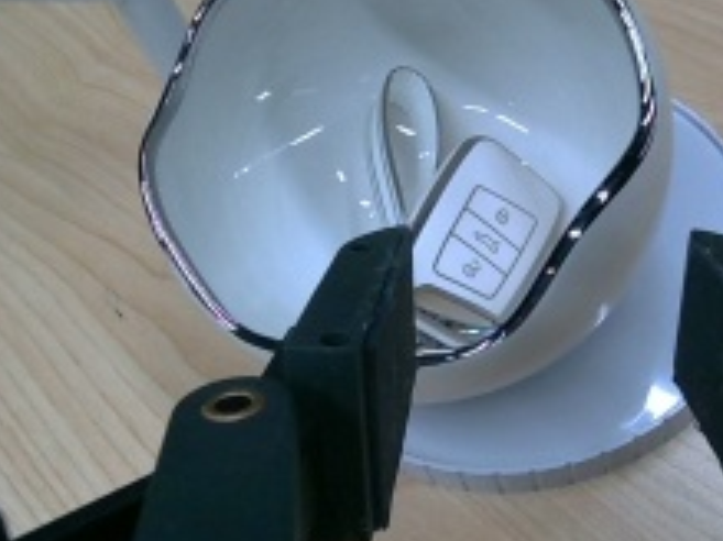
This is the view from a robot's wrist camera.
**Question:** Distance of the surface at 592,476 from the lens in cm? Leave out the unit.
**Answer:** 20

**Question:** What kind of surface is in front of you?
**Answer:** A light wood-grain surface

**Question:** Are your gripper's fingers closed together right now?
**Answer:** No, they're apart.

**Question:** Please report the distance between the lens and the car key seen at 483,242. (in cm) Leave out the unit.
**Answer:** 20

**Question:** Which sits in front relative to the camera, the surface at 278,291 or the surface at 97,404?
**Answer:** surface at 278,291

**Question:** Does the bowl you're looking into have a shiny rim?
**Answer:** Yes, the bowl has a shiny, dark metallic-looking rim.

